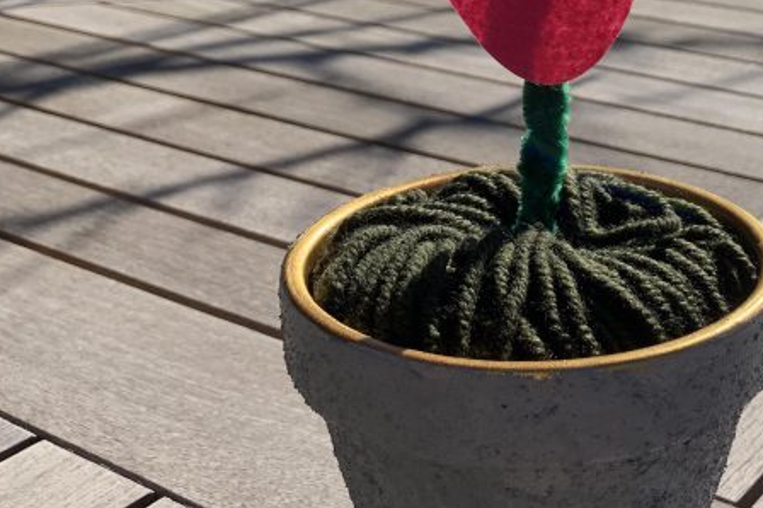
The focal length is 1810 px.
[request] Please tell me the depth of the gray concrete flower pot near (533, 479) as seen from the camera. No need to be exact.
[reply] 375 mm
